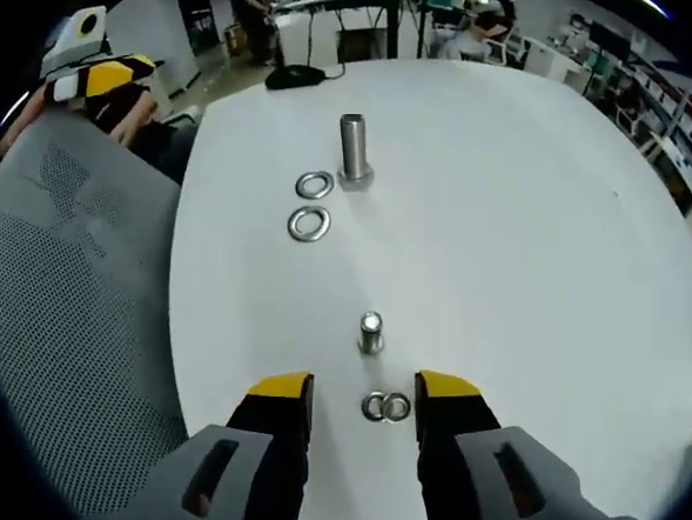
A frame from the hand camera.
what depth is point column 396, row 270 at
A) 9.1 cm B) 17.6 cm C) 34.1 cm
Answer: B) 17.6 cm
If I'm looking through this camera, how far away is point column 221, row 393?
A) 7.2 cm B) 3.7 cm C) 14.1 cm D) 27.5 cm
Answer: C) 14.1 cm
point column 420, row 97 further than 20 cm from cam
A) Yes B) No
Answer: A) Yes
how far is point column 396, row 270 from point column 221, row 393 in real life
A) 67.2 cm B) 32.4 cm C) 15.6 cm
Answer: C) 15.6 cm
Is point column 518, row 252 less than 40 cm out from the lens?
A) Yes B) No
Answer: A) Yes
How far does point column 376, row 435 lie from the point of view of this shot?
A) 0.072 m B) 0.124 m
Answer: B) 0.124 m
